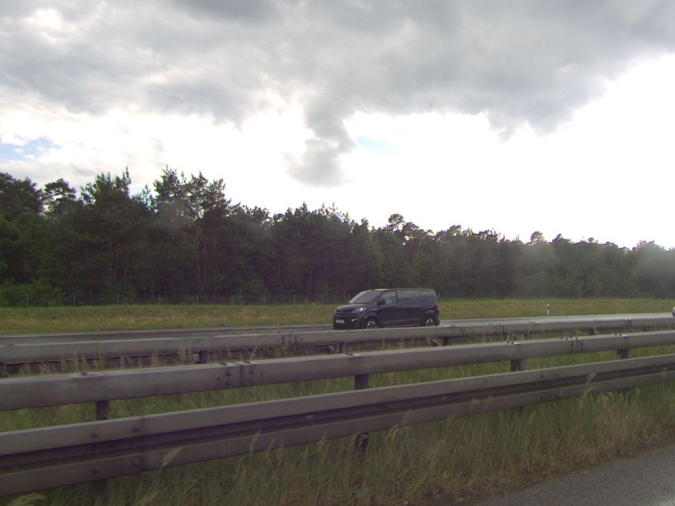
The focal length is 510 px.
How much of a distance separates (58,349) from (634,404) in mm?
5919

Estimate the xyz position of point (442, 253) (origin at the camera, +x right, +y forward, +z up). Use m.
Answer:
(14.44, 72.64, -0.12)

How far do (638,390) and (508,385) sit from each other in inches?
99.3

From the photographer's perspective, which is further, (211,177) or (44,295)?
(211,177)

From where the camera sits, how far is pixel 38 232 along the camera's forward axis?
167ft

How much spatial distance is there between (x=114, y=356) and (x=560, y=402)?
463 cm

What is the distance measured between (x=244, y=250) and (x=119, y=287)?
16.9m

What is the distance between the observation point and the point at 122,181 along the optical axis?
4693 cm

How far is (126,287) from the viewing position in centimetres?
4525

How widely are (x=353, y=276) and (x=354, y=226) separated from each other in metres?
5.83

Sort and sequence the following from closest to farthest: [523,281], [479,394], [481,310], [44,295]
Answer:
[479,394], [44,295], [481,310], [523,281]

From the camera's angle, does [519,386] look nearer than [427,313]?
Yes

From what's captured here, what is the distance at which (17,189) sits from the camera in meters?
75.0

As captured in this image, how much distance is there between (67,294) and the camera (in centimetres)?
4335

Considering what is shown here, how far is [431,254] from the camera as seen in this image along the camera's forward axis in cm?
7284

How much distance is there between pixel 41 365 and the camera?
500cm

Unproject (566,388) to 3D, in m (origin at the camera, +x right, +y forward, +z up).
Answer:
(2.25, 5.24, -1.29)

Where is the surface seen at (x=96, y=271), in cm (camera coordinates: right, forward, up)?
(-2394, 4868, -178)

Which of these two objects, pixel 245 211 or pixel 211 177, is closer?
pixel 211 177

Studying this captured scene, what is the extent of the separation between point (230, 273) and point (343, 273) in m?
14.4

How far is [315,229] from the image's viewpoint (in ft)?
184

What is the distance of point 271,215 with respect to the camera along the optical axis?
2408 inches

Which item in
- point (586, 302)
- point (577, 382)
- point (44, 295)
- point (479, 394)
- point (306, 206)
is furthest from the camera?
point (586, 302)
